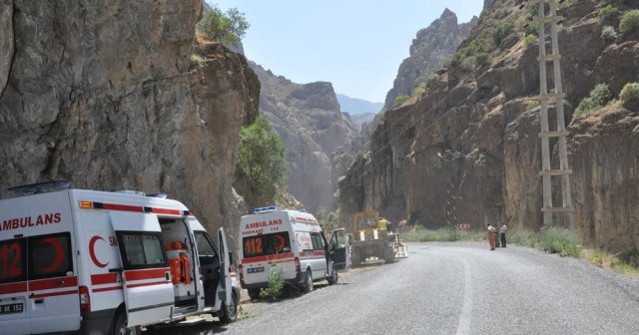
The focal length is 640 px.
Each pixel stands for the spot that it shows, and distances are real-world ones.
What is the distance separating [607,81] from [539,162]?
8.70 metres

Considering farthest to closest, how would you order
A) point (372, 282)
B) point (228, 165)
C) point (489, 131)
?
1. point (489, 131)
2. point (228, 165)
3. point (372, 282)

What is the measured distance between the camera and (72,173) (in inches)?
666

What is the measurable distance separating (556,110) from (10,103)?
153 feet

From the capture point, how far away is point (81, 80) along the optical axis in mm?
17484

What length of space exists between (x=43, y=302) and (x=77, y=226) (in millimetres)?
1233

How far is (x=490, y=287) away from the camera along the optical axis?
16.0 meters

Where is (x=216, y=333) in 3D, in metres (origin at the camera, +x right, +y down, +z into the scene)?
(-2.07, 3.33, 12.80)

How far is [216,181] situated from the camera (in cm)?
2712

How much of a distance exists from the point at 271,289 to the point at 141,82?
7.83 metres

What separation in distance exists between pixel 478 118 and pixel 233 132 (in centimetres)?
4626

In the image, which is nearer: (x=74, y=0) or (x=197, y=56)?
(x=74, y=0)

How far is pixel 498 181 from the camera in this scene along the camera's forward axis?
6556 cm

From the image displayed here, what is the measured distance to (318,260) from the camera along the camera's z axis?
2180 cm

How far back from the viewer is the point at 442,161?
7450 cm

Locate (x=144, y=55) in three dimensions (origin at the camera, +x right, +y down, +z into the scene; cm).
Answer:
(-566, -363, 2061)

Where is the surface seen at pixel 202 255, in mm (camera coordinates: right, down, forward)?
(-2690, 2026, 14641)

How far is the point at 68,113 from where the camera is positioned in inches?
658

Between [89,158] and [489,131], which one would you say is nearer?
[89,158]

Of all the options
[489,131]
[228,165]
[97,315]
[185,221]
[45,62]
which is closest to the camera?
[97,315]

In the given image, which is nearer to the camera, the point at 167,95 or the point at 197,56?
the point at 167,95

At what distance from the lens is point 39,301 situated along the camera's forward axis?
31.2 feet

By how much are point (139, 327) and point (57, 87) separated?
827 centimetres
